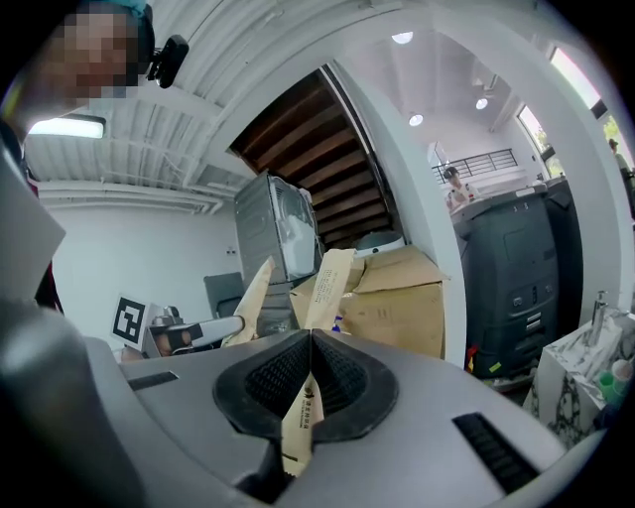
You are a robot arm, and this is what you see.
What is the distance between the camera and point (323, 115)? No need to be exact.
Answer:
Roughly 115cm from the viewpoint.
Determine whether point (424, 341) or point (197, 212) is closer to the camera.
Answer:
Point (424, 341) is closest.
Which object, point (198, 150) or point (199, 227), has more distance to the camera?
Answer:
Point (199, 227) is the more distant one.
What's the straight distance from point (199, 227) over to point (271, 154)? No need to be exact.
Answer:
167cm or so.
